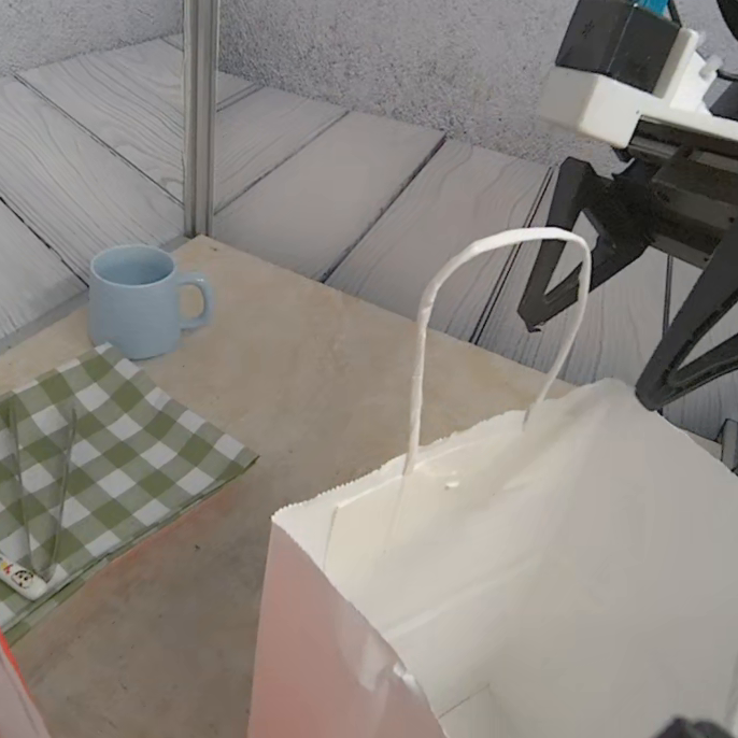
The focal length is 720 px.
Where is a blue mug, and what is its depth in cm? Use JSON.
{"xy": [132, 288], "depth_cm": 71.4}
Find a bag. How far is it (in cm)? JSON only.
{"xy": [506, 602], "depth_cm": 43.2}
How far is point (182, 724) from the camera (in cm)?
47.3
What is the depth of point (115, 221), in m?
0.887
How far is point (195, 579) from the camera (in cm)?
55.7
